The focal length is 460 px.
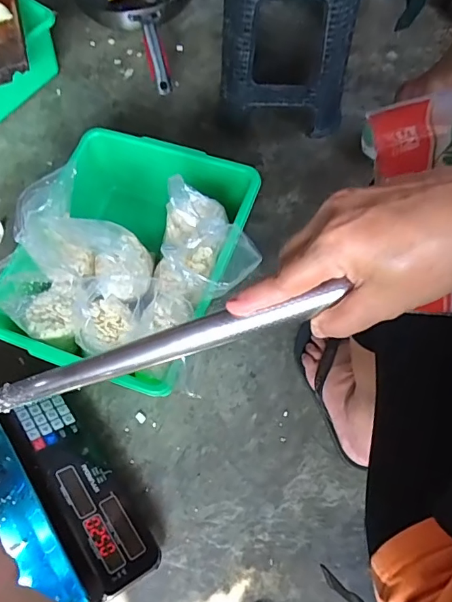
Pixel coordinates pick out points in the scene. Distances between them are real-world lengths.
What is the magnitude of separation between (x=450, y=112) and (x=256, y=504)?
1.685 feet

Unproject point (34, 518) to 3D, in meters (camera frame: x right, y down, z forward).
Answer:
(-0.235, 0.268, 0.527)

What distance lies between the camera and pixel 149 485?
639mm

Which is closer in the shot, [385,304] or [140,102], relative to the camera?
[385,304]

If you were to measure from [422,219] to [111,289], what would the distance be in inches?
19.68

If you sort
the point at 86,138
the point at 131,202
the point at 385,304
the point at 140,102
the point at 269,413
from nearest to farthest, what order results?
the point at 385,304, the point at 269,413, the point at 86,138, the point at 131,202, the point at 140,102

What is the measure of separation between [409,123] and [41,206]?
0.430m

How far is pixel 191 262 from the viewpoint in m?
0.684

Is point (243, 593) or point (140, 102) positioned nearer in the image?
point (243, 593)

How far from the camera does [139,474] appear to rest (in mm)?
645

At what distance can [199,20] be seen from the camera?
3.491 feet

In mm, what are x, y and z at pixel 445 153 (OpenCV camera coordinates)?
(153, -103, 348)

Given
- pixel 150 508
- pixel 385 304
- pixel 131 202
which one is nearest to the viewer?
pixel 385 304

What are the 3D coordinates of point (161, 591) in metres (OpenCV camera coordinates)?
(-0.086, 0.391, 0.582)

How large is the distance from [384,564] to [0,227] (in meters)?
0.797

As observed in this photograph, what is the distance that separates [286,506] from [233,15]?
2.422 feet

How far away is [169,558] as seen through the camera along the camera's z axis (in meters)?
0.596

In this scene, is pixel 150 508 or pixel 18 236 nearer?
pixel 18 236

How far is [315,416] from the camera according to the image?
682 millimetres

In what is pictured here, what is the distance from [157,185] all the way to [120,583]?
62.1 centimetres

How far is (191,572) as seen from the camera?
58.9 cm

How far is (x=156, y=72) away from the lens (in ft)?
2.951

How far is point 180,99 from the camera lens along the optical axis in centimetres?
94.8
